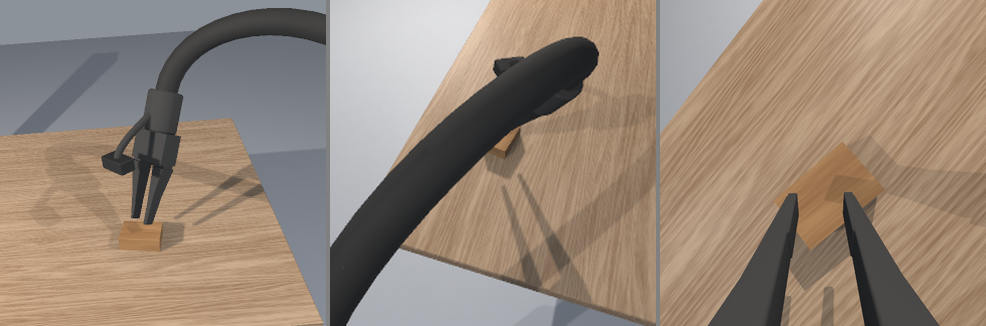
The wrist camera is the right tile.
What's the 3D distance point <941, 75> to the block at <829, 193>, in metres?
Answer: 0.16
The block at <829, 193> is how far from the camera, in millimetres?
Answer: 147
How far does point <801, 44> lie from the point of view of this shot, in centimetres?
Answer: 19
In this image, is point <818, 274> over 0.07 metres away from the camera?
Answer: yes
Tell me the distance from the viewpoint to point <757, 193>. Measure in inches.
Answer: 7
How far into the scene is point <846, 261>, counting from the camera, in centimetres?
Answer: 17
